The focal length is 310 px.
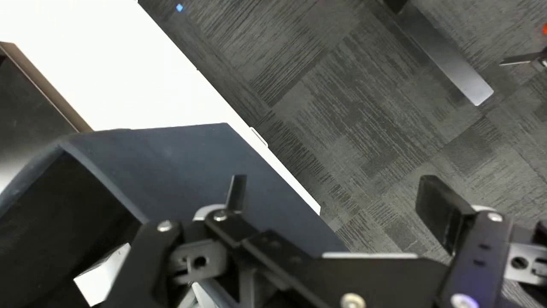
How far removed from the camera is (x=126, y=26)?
3.577 ft

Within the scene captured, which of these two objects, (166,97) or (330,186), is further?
(330,186)

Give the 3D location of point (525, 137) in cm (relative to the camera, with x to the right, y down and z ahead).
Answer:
(99.5, -6.8, 124.9)

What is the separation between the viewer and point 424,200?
0.15 meters

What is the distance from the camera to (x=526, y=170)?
1270 mm

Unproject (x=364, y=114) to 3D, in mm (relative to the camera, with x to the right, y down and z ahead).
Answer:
(386, -174, 1359)

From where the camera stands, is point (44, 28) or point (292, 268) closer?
point (292, 268)

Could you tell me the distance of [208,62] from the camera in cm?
144.9

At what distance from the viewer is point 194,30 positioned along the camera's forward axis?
1438mm

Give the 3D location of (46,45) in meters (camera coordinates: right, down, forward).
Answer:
(-0.476, -0.228, 0.654)

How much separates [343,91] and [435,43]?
38.7 cm

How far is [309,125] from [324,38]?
1.220 ft

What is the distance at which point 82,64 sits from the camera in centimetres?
70.6

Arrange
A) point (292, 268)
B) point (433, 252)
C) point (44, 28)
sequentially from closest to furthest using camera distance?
point (292, 268), point (44, 28), point (433, 252)

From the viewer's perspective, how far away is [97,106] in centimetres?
64.2

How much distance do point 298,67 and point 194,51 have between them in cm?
49.1

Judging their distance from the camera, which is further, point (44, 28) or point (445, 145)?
point (445, 145)

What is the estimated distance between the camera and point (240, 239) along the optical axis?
99mm

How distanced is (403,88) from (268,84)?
1.883ft

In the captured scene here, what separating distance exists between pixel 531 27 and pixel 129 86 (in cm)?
141.4

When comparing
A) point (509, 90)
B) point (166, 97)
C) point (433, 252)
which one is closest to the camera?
point (166, 97)

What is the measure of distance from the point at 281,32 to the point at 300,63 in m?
0.15

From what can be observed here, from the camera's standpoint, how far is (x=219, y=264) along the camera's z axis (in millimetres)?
116
